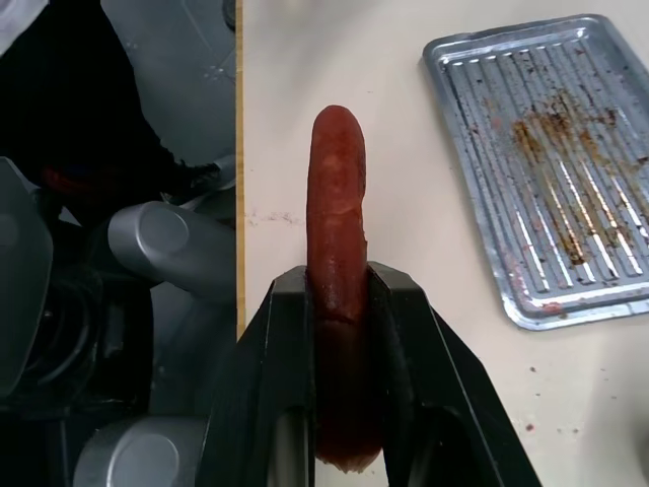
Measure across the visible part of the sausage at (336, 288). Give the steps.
Real size: about 1.1 cm
Opposite edges: (312, 290), (367, 287)
Size in the image = sqrt((367 - 312)^2 + (290 - 287)^2) = 55 px
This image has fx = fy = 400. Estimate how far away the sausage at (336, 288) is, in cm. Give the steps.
Depth = focal length * real size / size in the image = 400 * 1.1 / 55 = 8.0 cm
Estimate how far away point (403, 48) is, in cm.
32.6
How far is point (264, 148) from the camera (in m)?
0.307
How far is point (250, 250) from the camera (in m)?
0.271
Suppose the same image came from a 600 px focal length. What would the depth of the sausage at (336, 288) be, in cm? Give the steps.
Depth = focal length * real size / size in the image = 600 * 1.1 / 55 = 12.0 cm
